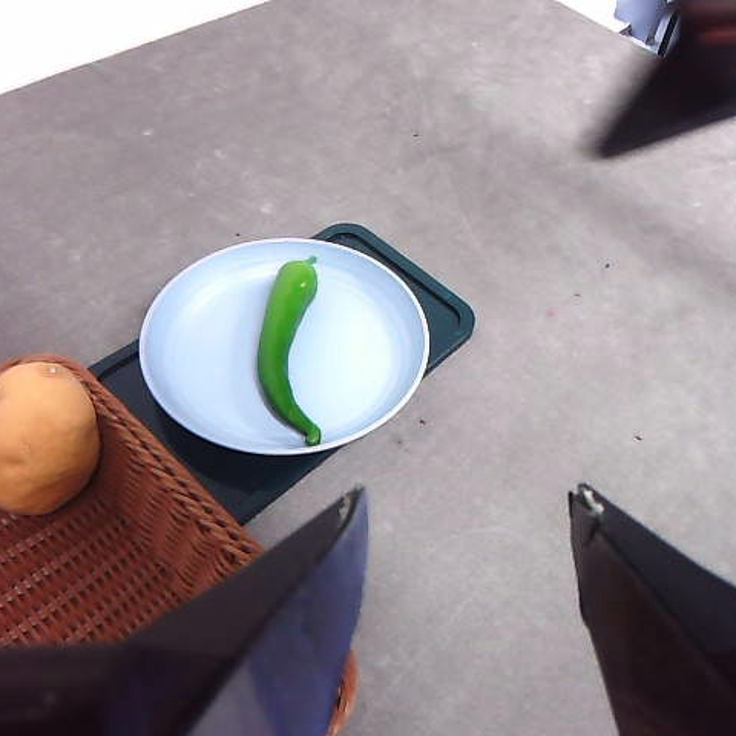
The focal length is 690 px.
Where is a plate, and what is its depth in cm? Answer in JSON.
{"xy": [359, 353], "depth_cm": 53.6}
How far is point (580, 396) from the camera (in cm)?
54.9
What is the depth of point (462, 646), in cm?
42.0
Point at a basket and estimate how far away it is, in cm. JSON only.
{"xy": [144, 540], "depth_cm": 41.3}
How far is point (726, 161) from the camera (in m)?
0.775
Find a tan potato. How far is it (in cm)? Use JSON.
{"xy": [36, 430], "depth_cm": 37.0}
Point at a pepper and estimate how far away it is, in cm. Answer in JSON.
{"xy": [295, 287], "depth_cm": 53.1}
